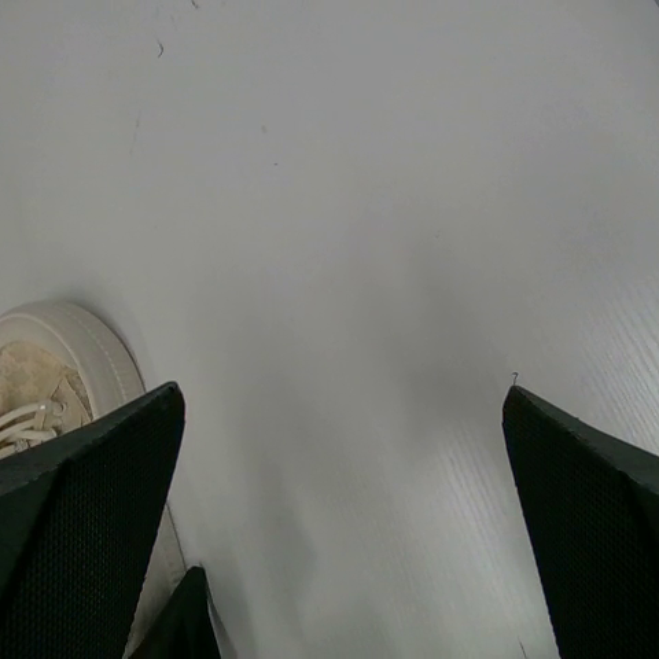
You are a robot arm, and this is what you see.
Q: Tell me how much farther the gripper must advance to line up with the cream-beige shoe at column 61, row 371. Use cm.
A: around 11.8 centimetres
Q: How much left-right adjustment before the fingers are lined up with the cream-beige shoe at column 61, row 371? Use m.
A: left 0.186 metres
